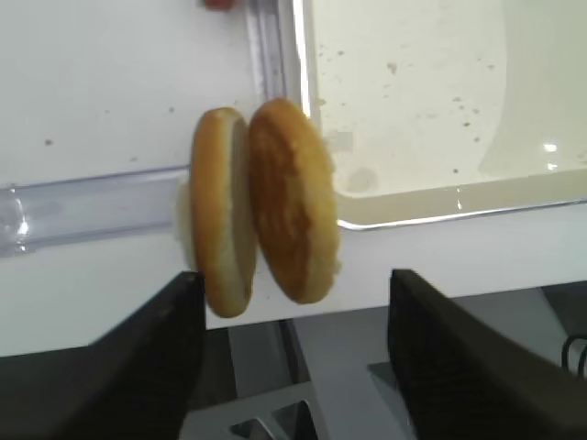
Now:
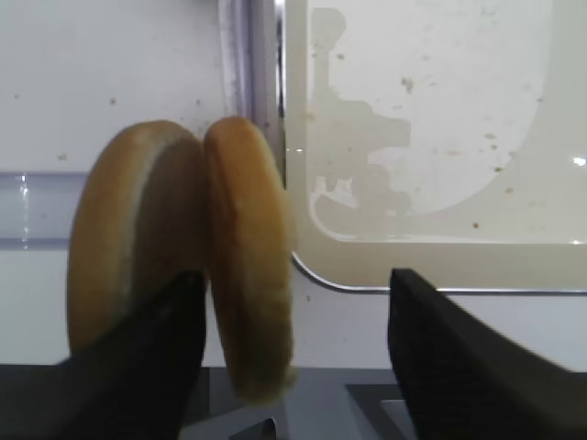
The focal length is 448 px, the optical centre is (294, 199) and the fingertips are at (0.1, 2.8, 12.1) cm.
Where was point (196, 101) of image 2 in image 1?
[234, 101]
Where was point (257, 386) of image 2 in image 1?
[315, 276]
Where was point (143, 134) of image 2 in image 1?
[221, 112]
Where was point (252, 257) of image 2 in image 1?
[310, 175]
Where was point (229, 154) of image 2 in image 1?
[280, 117]
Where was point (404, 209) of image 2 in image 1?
[399, 166]
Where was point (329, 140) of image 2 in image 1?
[338, 118]
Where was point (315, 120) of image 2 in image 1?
[325, 104]
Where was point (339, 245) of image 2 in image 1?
[354, 200]
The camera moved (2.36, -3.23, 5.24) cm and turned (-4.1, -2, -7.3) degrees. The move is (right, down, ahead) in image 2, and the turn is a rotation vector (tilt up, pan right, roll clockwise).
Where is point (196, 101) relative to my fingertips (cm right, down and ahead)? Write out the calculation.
Match in image 1: (234, 101)
Lens distortion: small
Corrected for the turn = (234, 101) rotated by (4.1, 2, 7.3) degrees = (264, 61)
Parallax in x = 264 − 196 = 68 px
Pixels from centre = 264 − 294 = -30 px
Depth = (focal length × move right − pixels from centre × move ahead) ÷ parallax = (448 × 2.36 − (-30) × 5.24) ÷ 68 = (1057.28 − (-157.2)) ÷ 68 = 1214.48 ÷ 68 = 17.9 cm
Right of the camera = (x − centre x) × depth ÷ focal length = (196 − 294) × 17.9 ÷ 448 = -3.9 cm
Down from the camera = (y − centre y) × depth ÷ focal length = (101 − 199) × 17.9 ÷ 448 = -3.9 cm
Offset = (right, down, depth) − fingertips = (-3.9, -3.9, 17.9) − (0.1, 2.8, 12.1) = (-4.0, -6.7, 5.8) cm
Would closing now pinch that exact spot? no
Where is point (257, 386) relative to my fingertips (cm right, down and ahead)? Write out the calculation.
Match in image 1: (315, 276)
Lens distortion: small
Corrected for the turn = (315, 276) rotated by (4.1, 2, 7.3) degrees = (323, 247)
Parallax in y = 247 − 386 = -139 px
Pixels from centre = 247 − 199 = 48 px
Depth = (focal length × move down − pixels from centre × move ahead) ÷ parallax = (448 × (-3.23) − 48 × 5.24) ÷ (-139) = (-1447.04 − 251.52) ÷ (-139) = -1698.56 ÷ (-139) = 12.2 cm
Right of the camera = (x − centre x) × depth ÷ focal length = (257 − 294) × 12.2 ÷ 448 = -1.0 cm
Down from the camera = (y − centre y) × depth ÷ focal length = (386 − 199) × 12.2 ÷ 448 = 5.1 cm
Offset = (right, down, depth) − fingertips = (-1.0, 5.1, 12.2) − (0.1, 2.8, 12.1) = (-1.1, 2.3, 0.1) cm
Would closing now pinch that exact spot? no
